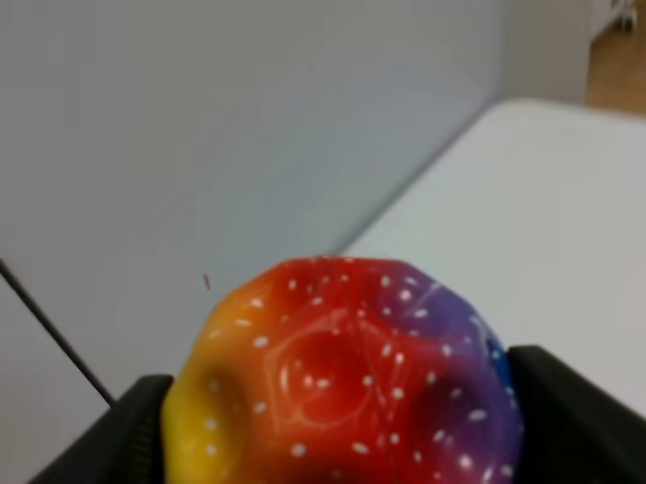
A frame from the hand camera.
1. From where the camera sits, does the point at <28, 25> lie nearer than the point at <433, 203>? (yes/no)
yes
2. Determine the distance from the point at <132, 348> to the point at <5, 145>. Write numbers in words.
thirteen centimetres
3. What is the depth value of the point at <132, 348>? Write numbers in words.
thirty-three centimetres
